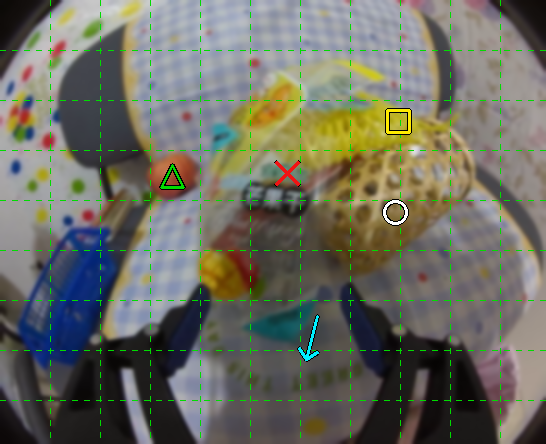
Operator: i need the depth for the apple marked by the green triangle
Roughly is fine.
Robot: Approx. 28 cm.
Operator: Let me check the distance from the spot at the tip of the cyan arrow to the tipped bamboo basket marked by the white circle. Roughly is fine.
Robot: Approx. 11 cm.
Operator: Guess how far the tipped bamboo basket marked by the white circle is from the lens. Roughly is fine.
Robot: Approx. 12 cm.
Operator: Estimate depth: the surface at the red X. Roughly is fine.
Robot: Approx. 12 cm.
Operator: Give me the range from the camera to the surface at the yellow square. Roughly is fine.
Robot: Approx. 12 cm.
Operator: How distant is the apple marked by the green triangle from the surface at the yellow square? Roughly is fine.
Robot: Approx. 29 cm.
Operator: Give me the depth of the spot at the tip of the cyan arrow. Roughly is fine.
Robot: Approx. 12 cm.
